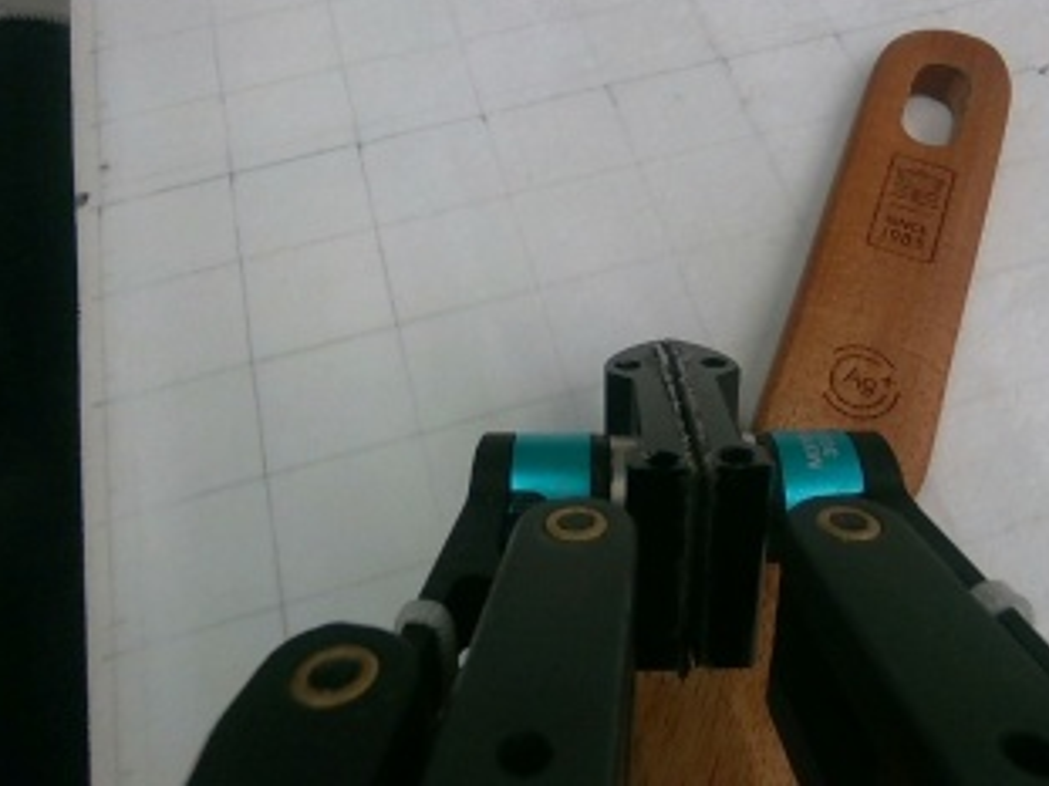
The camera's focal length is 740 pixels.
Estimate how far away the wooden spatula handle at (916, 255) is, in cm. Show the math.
Real size: about 2.5 cm
Edges: (820, 223), (970, 273)
Size in the image = sqrt((970 - 820)^2 + (273 - 223)^2) = 158 px
Depth = focal length * real size / size in the image = 740 * 2.5 / 158 = 11.7 cm
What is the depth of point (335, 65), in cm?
14.1
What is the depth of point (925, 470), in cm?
10.5
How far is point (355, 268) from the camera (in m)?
0.123
